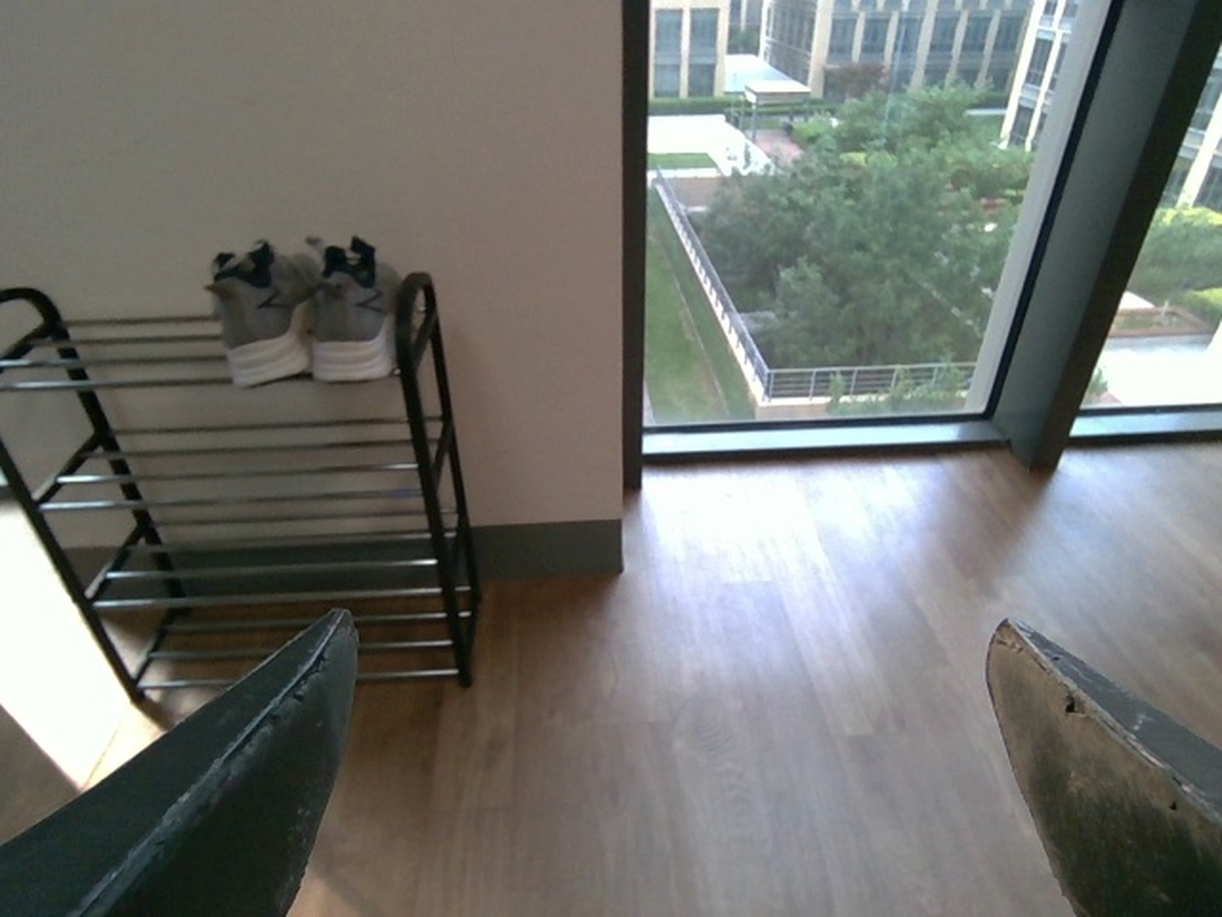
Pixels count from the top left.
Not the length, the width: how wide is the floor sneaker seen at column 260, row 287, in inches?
4.0 inches.
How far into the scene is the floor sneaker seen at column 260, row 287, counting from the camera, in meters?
0.811 meters.
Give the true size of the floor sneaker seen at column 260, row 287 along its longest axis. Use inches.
5.6 inches.
